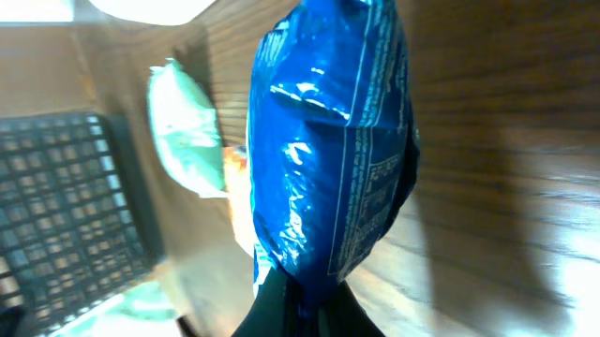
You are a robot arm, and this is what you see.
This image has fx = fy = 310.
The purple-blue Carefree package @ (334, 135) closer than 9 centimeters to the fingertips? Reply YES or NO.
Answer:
YES.
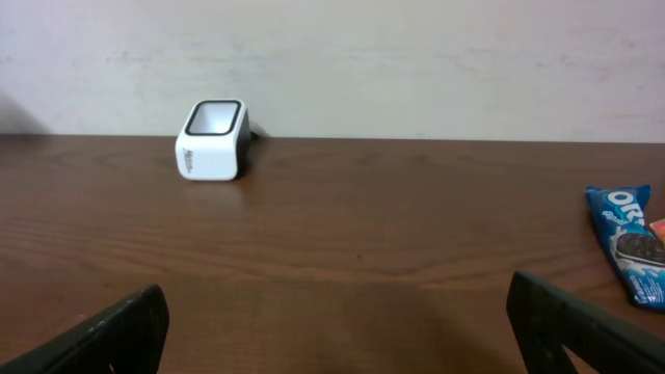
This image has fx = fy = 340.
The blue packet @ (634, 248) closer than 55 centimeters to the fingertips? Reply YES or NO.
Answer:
YES.
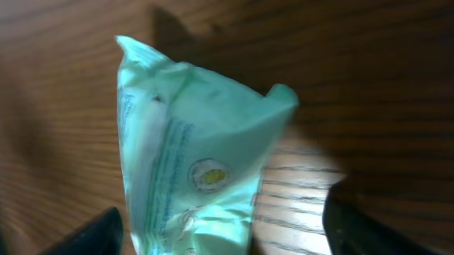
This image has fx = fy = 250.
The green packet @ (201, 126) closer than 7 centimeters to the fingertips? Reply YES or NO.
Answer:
YES.
